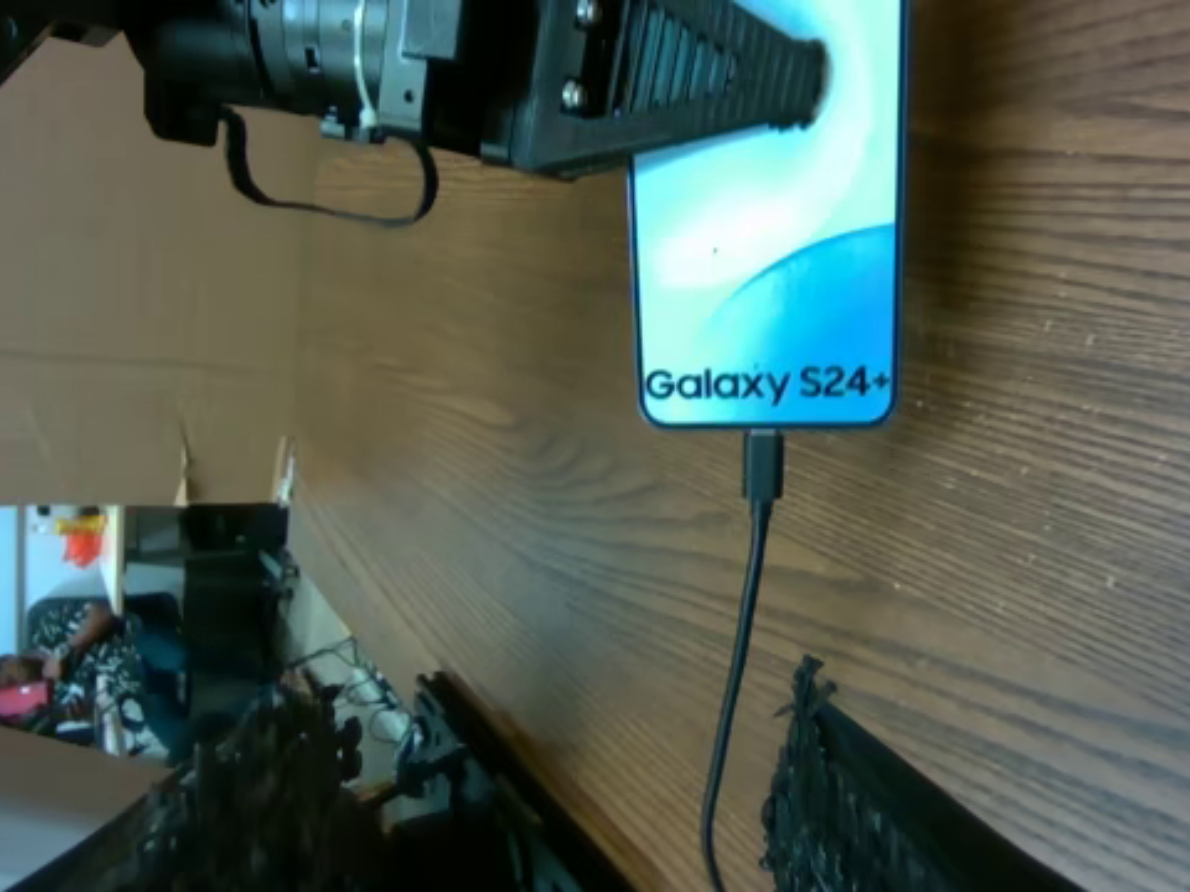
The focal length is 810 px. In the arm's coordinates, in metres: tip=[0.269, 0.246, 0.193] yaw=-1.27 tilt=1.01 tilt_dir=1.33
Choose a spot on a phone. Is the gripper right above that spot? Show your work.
Phone: pixel (767, 209)
Going straight down, the gripper lands at: (1177, 587)
Error right in the picture ≈ -0.066 m
Error up in the picture ≈ 0.101 m
Picture right, in the arm's axes = (cos(yaw), sin(yaw)) = (cos(-1.27), sin(-1.27)) = (0.296, -0.955)
Picture up, in the arm's axes = (-sin(yaw), cos(yaw)) = (0.955, 0.296)
Move = error right × picture right + error up × picture up = -0.066 × (0.296, -0.955) + 0.101 × (0.955, 0.296) = (0.077, 0.093) m
Target = tip + move = (0.269, 0.246) + (0.077, 0.093) = (0.346, 0.339) m
Distance to move = √(0.077² + 0.093²) = 0.121 m
Lined up (within 0.02 m)? 0.121 ≥ 0.02, so no
